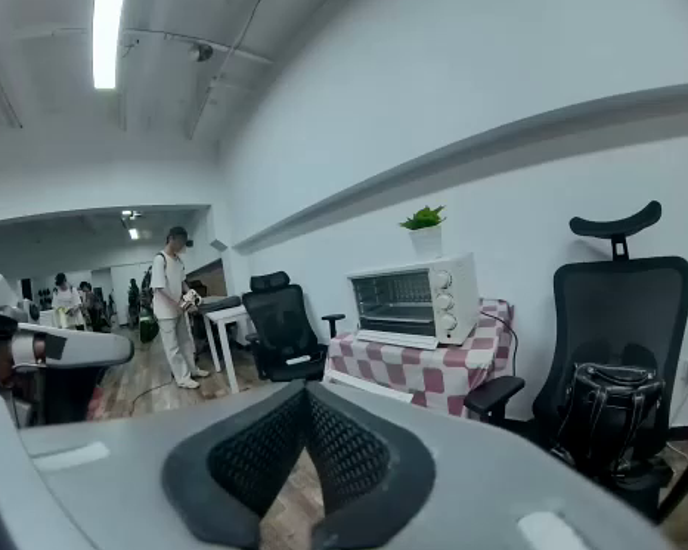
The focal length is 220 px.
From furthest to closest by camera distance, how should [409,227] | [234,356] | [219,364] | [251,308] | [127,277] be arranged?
[127,277], [234,356], [219,364], [251,308], [409,227]

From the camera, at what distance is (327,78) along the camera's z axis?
1.26m

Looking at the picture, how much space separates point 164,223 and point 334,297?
493.4cm

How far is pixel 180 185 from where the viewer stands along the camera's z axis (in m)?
2.34

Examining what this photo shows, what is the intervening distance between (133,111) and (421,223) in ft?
11.41

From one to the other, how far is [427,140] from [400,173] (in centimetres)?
27.6

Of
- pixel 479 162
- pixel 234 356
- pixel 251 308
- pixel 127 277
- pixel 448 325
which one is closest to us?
pixel 448 325

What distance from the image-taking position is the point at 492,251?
1013 mm

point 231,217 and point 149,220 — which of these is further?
point 149,220

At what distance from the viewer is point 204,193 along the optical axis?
2568 millimetres

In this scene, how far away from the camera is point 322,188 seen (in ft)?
4.86

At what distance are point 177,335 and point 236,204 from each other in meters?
1.70

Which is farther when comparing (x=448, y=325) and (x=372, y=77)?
(x=372, y=77)

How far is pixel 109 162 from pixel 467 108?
3549 mm

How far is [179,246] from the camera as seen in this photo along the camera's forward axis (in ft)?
5.92

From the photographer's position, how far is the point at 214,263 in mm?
3689

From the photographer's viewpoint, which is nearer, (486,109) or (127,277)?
(486,109)

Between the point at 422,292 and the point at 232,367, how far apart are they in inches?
64.33

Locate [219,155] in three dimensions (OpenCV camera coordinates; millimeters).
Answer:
(-1788, -1797, 2717)

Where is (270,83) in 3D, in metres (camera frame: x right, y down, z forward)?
(-0.637, -1.878, 1.680)

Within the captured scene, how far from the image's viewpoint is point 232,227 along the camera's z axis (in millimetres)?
2637

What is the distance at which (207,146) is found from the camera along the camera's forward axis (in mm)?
2650

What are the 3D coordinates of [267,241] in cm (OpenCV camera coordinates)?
(-85.0, -38.8, 238.3)
